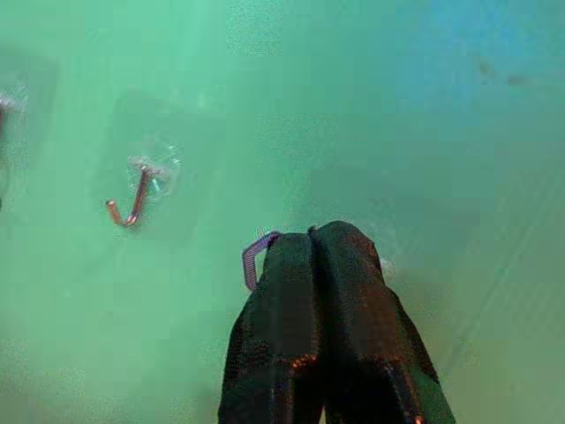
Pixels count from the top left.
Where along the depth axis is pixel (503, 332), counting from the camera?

11.4 cm

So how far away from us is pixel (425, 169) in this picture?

11.5 cm

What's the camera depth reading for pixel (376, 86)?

11.9 cm

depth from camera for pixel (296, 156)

12.8 cm

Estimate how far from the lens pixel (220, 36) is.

13.4 cm

